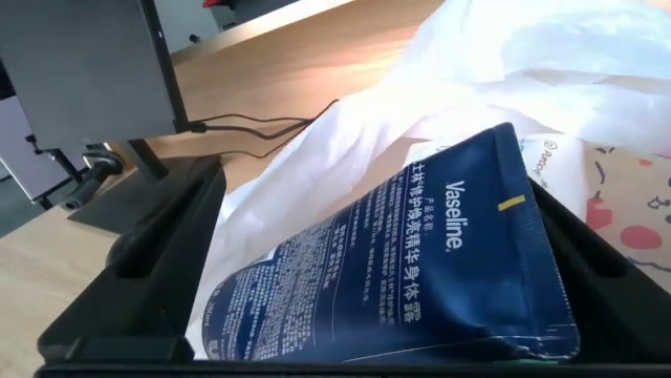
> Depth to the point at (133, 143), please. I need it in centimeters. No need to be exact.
52 cm
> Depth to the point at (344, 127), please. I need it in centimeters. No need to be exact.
23 cm
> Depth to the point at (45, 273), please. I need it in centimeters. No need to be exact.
42 cm
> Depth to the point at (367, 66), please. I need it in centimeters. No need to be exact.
46 cm
